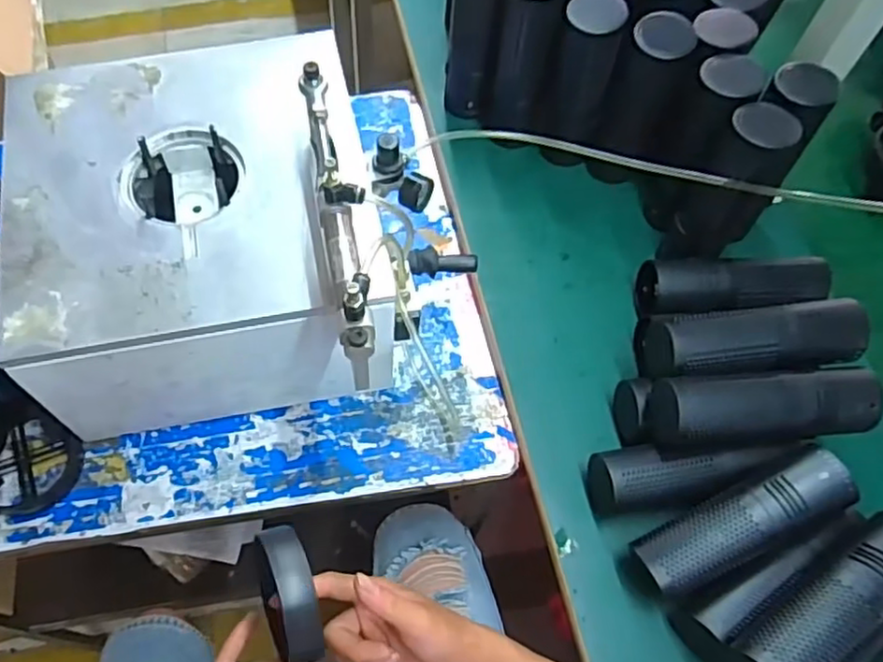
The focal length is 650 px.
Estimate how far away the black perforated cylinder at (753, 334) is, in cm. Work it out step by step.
Edge pixels: (637, 354), (870, 328)
Physical size ≈ 19.3 cm
Apparent size = √((870 − 637)² + (354 − 328)²) = 234 px
Depth = focal length × physical size ÷ apparent size = 650 × 19.3 ÷ 234 = 53.6 cm
